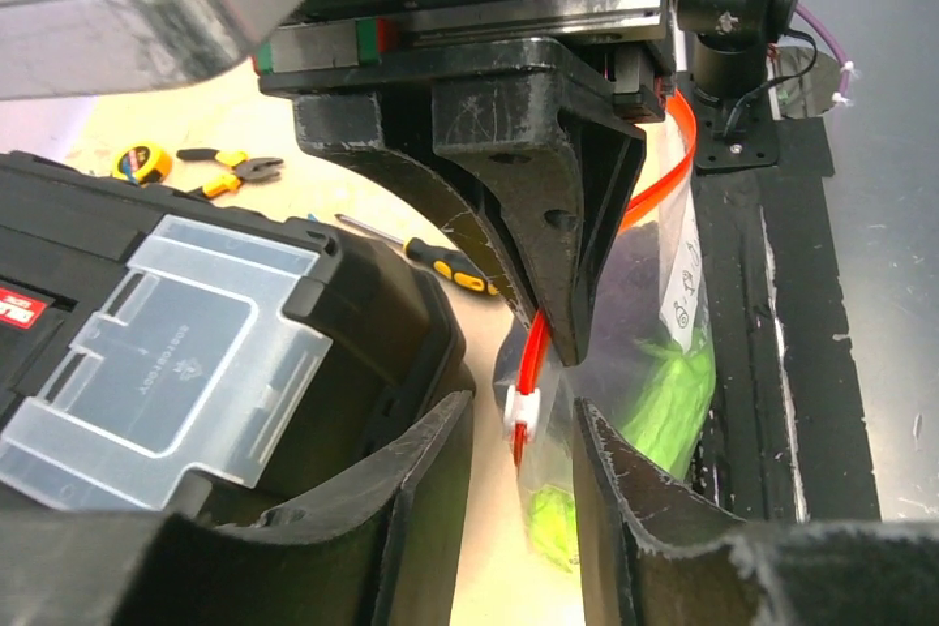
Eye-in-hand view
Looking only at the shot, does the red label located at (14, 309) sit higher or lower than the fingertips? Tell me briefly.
In the shot, the red label located at (14, 309) appears higher than the fingertips.

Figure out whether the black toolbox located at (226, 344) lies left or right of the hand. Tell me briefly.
For the black toolbox located at (226, 344), it's left.

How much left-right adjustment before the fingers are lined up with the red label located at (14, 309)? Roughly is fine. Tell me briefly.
Estimate: 10 in left.

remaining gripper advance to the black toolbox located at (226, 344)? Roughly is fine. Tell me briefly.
That'd be 3 in.

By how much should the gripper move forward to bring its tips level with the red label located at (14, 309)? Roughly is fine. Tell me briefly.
Approximately 4 in.

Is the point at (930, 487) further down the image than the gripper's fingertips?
Yes.

